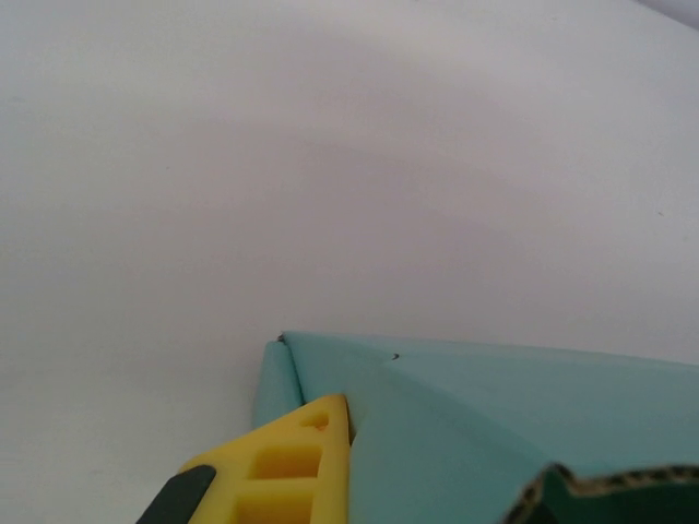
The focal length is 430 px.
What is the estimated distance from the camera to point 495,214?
0.25 metres

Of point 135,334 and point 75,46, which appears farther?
point 75,46

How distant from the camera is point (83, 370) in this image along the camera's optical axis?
0.493ft

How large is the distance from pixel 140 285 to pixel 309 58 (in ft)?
0.49

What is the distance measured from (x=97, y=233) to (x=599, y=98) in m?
0.36

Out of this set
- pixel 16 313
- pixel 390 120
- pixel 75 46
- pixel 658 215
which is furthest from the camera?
pixel 658 215

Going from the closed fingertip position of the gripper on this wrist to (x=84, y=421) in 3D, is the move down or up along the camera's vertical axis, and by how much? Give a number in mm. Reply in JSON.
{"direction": "down", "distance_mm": 20}

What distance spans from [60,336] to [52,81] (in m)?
0.11

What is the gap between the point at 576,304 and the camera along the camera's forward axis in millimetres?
258

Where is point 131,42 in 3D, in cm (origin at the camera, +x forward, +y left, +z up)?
(19.4, 9.8, 10.0)

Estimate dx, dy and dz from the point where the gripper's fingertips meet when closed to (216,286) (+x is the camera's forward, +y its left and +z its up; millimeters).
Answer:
(84, 55, 24)

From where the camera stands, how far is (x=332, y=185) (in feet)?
0.70

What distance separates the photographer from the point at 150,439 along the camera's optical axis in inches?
5.99

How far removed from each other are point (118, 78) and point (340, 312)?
142 mm

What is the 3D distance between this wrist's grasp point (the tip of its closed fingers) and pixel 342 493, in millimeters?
35

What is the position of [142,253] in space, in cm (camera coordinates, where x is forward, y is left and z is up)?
(16.9, 8.1, 0.3)

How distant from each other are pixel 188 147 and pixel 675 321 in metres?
0.33

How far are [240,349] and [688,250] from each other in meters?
0.34

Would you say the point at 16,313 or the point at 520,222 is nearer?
the point at 16,313

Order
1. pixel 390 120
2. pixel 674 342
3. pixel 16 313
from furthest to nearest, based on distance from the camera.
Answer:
pixel 674 342 > pixel 390 120 > pixel 16 313

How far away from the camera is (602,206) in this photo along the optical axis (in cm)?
29.6

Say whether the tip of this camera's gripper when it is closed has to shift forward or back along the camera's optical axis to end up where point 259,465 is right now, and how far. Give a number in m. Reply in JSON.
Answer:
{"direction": "back", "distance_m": 0.024}

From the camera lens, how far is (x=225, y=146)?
0.20 metres

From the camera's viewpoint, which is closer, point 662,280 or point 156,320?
point 156,320

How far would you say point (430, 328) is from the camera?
0.696 feet

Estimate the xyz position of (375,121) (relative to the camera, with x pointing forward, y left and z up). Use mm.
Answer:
(237, -16, 78)

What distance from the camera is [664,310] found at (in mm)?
290
